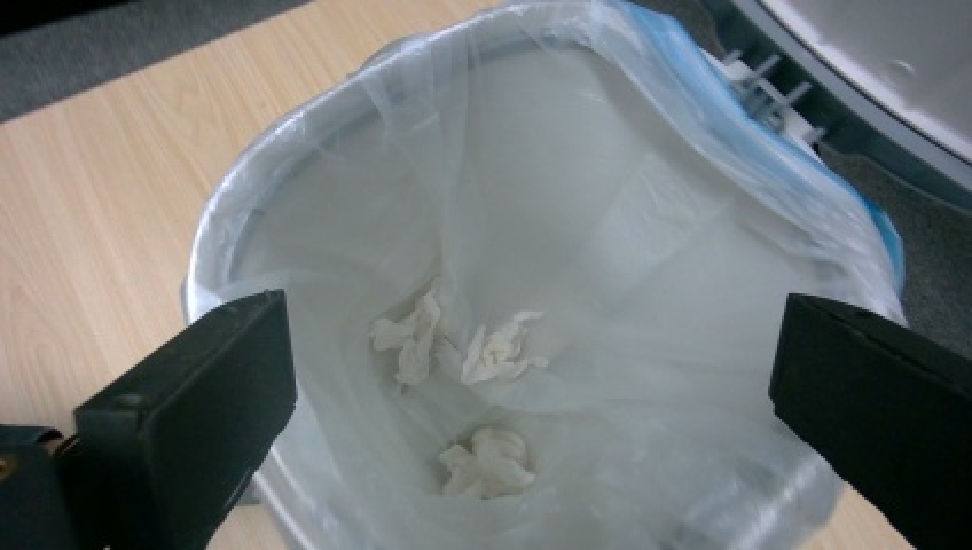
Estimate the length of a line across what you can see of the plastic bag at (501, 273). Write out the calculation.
Real size ≈ 22.6 cm
Edges: (191, 273), (899, 273)
Size in the image = 899 − 191 = 708 px
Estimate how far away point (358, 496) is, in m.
0.151
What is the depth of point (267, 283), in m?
0.176
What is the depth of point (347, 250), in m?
0.256
